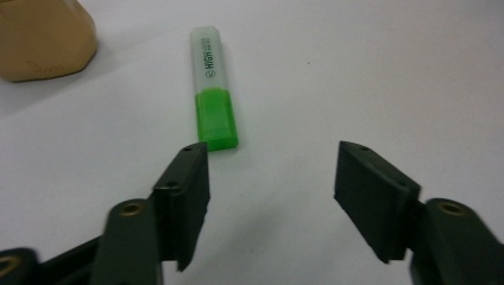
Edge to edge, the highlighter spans 2.1 cm.
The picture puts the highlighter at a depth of 15.7 cm.
